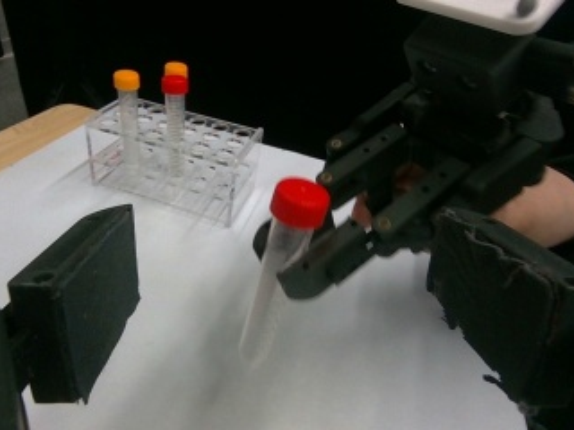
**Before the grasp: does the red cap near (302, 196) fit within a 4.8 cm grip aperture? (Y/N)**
Y

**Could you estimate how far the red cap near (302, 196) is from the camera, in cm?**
14.4

